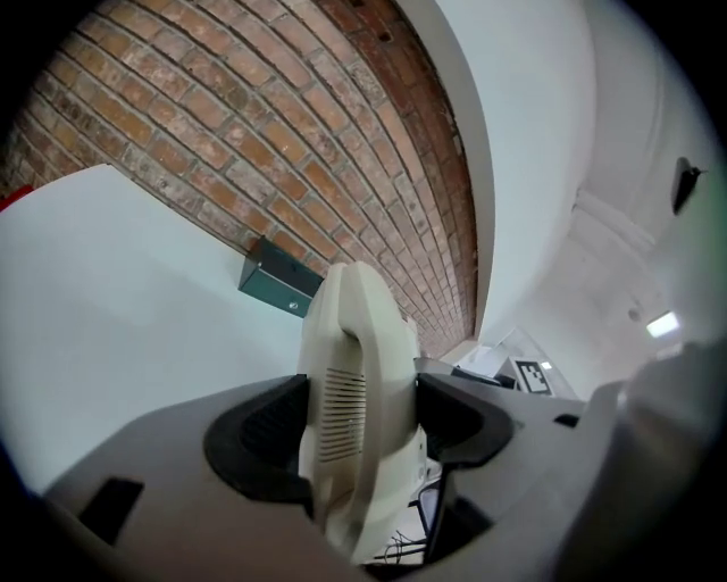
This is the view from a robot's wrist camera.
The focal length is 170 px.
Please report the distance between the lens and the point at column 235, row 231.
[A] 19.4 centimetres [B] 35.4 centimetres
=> [B] 35.4 centimetres
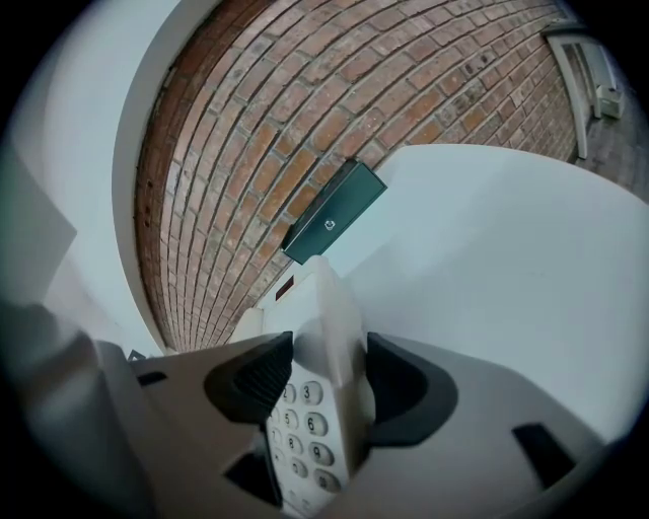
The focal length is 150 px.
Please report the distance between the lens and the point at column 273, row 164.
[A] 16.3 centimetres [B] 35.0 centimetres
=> [B] 35.0 centimetres
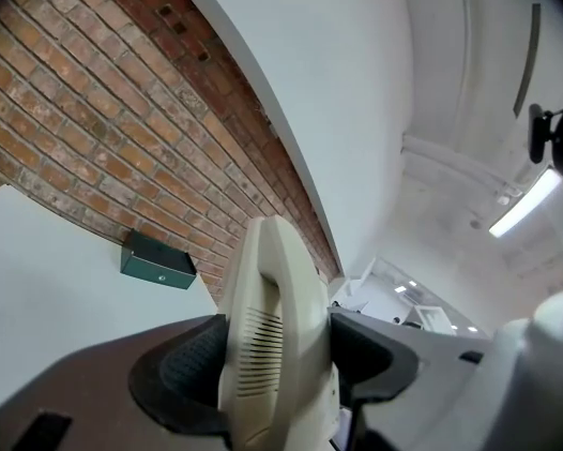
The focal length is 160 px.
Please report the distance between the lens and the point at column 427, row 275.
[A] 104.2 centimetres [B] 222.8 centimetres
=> [B] 222.8 centimetres
